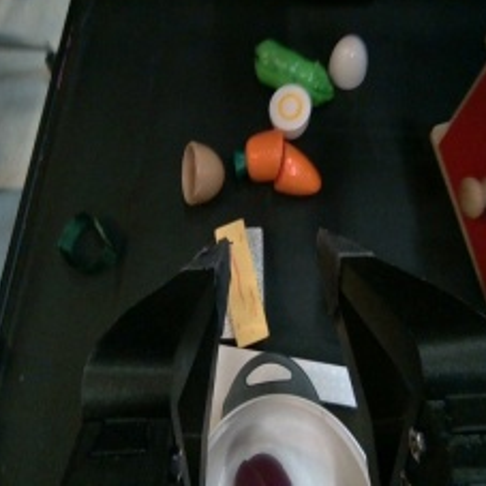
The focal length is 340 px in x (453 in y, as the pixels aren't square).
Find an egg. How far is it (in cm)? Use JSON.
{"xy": [350, 61], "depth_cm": 32.1}
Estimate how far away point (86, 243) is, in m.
0.306
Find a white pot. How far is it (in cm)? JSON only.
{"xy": [272, 442], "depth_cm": 21.3}
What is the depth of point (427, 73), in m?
0.340
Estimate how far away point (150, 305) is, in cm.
9.2
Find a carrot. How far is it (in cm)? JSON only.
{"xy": [283, 159], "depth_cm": 29.8}
